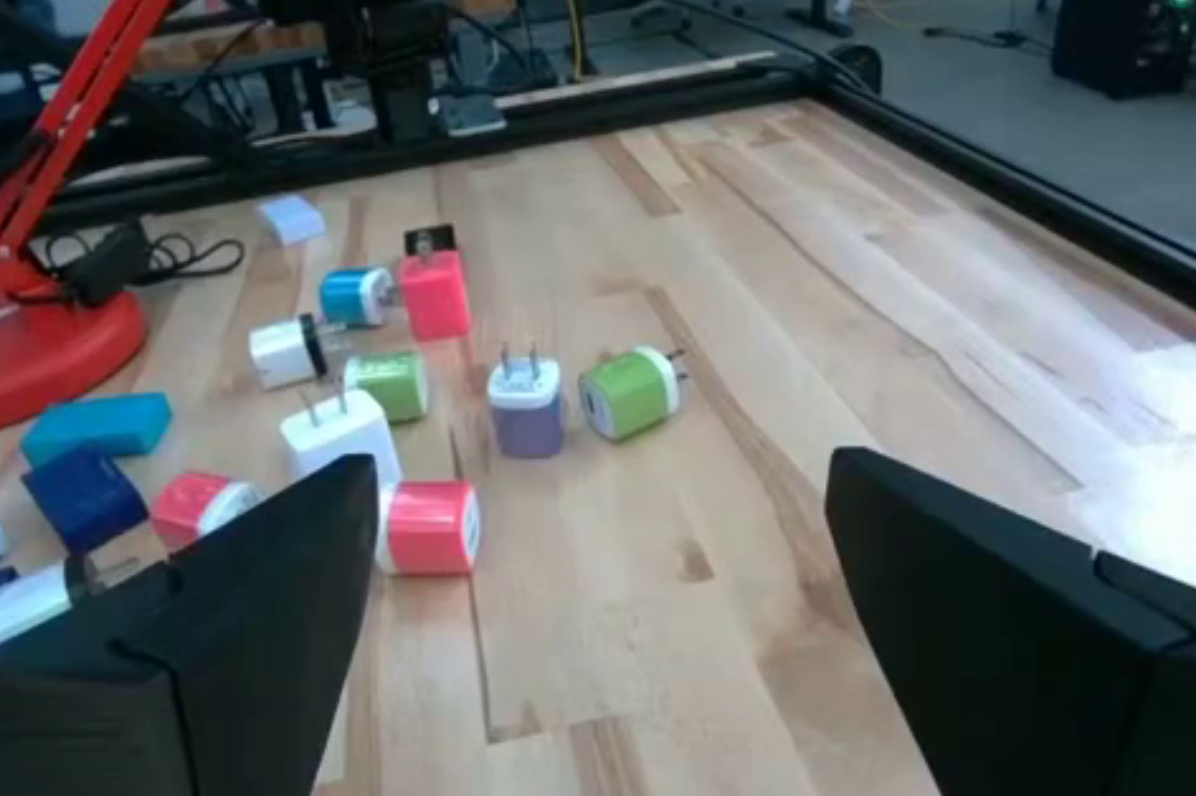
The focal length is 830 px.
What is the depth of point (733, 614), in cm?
28.1
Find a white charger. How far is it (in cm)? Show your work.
Location: (338, 427)
Edge pixels: (289, 452), (389, 434)
Size in pixels = √((389 - 289)² + (452 - 434)²) = 102 px
Real size ≈ 4.0 cm
Distance = focal length · real size / size in pixels = 830 · 4.0 / 102 = 32.5 cm
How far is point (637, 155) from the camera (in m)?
0.674
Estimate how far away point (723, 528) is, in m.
0.315
